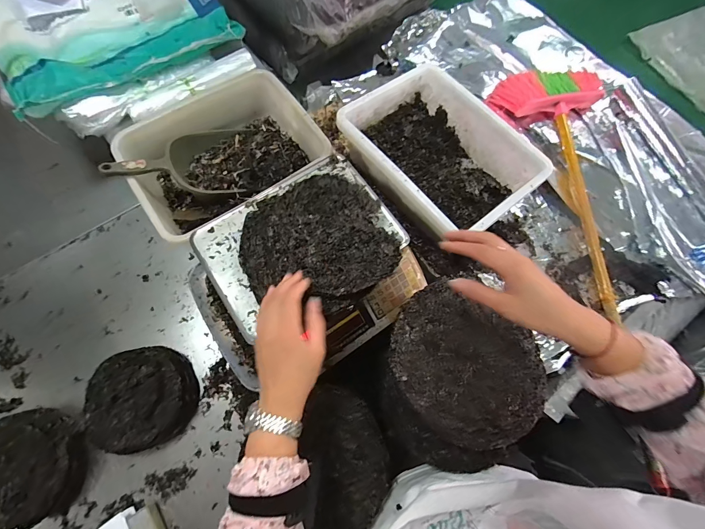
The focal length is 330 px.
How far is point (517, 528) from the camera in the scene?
9.94 inches

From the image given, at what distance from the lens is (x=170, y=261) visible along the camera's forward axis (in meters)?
0.868

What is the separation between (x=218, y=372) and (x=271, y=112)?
670 mm

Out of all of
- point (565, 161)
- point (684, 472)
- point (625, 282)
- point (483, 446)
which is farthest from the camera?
point (565, 161)

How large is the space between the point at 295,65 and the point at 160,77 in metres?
0.418

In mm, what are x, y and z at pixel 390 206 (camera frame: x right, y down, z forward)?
(84, -129, 727)

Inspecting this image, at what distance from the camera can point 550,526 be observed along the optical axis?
0.790 ft

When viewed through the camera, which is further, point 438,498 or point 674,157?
point 674,157

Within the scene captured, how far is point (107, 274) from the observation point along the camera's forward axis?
846 mm

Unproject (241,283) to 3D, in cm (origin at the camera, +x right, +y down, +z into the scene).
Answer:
(-18.7, 3.2, 55.0)

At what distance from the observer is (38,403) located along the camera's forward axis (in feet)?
2.447

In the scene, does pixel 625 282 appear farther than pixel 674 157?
No

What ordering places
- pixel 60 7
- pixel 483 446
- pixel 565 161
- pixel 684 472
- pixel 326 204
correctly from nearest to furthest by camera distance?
1. pixel 684 472
2. pixel 483 446
3. pixel 326 204
4. pixel 565 161
5. pixel 60 7

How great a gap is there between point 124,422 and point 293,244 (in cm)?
54.6

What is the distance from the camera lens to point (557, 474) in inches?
22.08

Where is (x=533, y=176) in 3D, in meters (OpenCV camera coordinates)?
(0.371, -0.181, 0.669)

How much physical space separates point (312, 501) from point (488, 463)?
9.81 inches

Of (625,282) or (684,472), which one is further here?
(625,282)

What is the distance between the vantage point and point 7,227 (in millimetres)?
875

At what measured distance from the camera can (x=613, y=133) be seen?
34.16 inches

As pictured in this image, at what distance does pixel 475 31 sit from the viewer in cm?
96.9

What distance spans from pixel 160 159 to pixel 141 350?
1.433 feet

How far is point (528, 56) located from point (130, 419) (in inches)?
53.12
